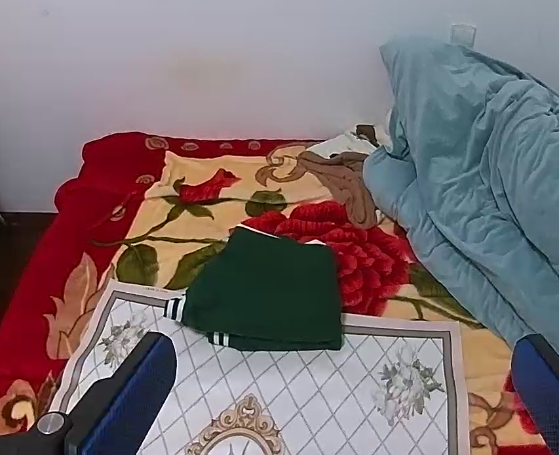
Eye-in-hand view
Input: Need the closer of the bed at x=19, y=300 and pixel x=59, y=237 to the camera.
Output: bed at x=19, y=300
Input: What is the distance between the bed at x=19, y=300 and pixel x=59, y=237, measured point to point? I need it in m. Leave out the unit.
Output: 0.253
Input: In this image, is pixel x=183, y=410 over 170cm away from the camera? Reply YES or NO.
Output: NO
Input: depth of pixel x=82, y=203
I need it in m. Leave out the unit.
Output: 1.266
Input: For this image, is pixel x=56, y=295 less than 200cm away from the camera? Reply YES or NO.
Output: YES
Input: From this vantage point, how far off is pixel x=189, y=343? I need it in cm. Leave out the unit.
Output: 91.4
